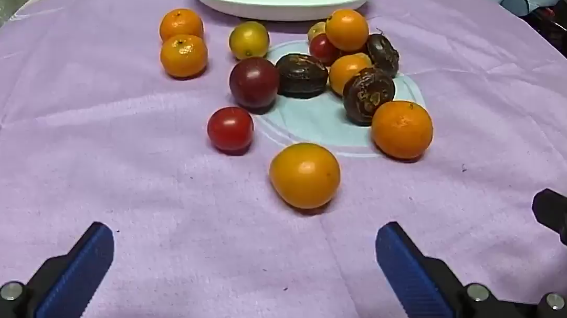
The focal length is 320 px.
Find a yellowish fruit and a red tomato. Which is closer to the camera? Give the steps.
Yellowish fruit: pixel (249, 39), depth ≈ 28.2 cm
Red tomato: pixel (230, 130), depth ≈ 20.7 cm
Depths: 20.7 < 28.2
Answer: red tomato
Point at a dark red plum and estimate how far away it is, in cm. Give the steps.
Location: (254, 84)
Endpoints: (254, 57), (254, 112)
Size in the image = 112 − 57 = 55 px
Actual size ≈ 4.1 cm
Distance from the camera = focal length × actual size / size in the image = 320 × 4.1 / 55 = 23.9 cm
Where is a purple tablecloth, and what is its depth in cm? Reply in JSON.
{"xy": [86, 166], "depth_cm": 21.1}
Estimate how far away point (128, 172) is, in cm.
20.8
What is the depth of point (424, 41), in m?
0.325
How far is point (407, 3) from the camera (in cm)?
40.7
